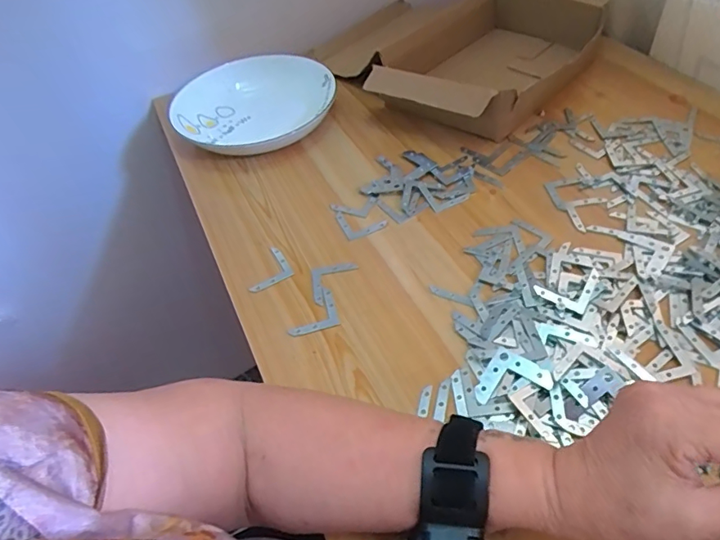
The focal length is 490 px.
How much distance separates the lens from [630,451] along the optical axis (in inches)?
8.45

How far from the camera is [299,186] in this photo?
0.54 m

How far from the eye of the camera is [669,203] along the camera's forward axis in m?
0.45

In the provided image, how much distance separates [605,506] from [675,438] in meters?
0.05

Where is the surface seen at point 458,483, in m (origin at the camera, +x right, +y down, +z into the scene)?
(0.051, 0.111, 0.250)

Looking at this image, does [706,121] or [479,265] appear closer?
[479,265]

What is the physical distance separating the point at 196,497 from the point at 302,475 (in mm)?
55

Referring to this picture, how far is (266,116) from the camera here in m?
0.70

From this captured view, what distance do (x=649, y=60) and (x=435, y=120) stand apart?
341 millimetres

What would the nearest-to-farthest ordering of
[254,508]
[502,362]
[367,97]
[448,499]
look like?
1. [448,499]
2. [254,508]
3. [502,362]
4. [367,97]

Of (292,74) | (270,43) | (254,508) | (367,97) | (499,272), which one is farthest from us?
(270,43)

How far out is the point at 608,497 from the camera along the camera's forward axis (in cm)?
21.8

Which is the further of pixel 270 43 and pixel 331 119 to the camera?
pixel 270 43

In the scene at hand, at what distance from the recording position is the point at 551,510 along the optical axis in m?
0.24

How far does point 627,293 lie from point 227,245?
363mm

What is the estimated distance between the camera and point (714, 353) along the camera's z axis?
1.129 feet

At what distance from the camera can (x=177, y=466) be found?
24.8cm

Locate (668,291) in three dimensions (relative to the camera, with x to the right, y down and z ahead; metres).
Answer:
(0.255, 0.018, 0.385)

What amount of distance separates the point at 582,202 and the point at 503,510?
0.33m

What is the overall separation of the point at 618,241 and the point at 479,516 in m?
0.29

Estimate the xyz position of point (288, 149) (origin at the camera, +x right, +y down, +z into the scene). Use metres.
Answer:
(-0.083, -0.141, 0.574)

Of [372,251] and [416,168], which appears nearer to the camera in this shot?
[372,251]

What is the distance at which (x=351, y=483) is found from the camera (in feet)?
0.88
